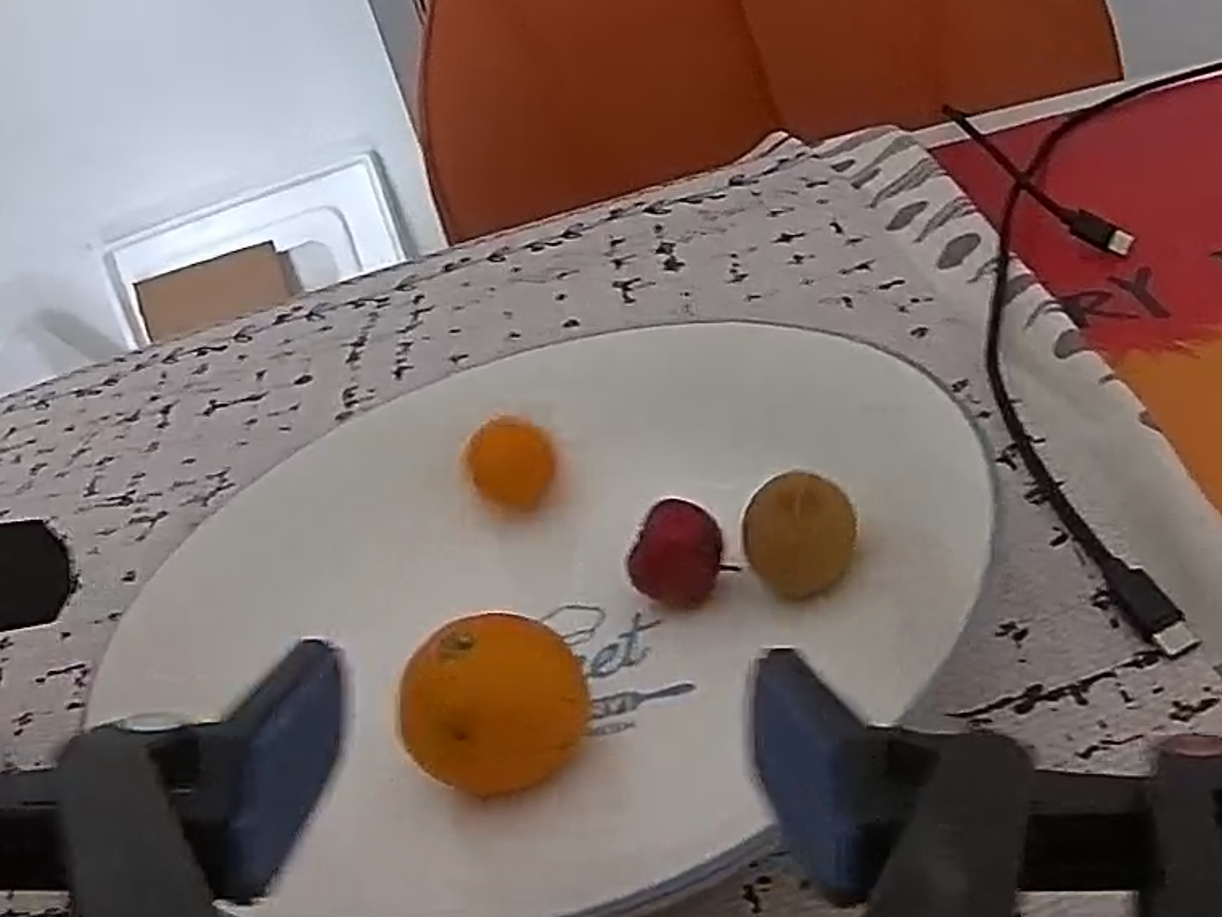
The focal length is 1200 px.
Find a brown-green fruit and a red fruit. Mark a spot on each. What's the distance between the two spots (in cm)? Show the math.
Brown-green fruit: at (801, 531), depth ≈ 25.6 cm
Red fruit: at (677, 552), depth ≈ 27.1 cm
Difference across the image ≈ 2.6 cm
Depth difference = 27.1 - 25.6 = 1.5 cm
Distance = sqrt(difference across the image^2 + depth difference^2) = sqrt(2.6^2 + 1.5^2) = 3.0 cm
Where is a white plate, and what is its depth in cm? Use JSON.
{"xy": [894, 431], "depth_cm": 26.9}
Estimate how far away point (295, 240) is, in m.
1.83
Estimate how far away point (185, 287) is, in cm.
183.9
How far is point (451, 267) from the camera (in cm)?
55.4
